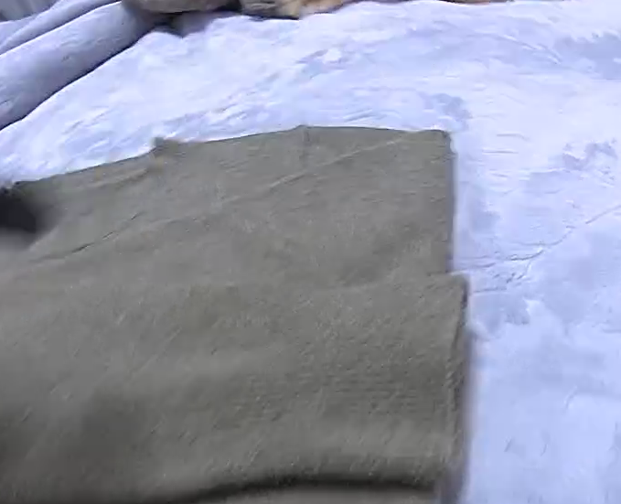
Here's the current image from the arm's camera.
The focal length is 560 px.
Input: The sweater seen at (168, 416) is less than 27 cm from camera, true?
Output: yes
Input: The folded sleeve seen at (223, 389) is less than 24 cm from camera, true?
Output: yes
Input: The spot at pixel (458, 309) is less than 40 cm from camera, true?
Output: yes
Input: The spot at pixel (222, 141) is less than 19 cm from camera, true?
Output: no
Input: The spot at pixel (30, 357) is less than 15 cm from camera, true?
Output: no
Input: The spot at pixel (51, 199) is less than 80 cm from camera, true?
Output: yes
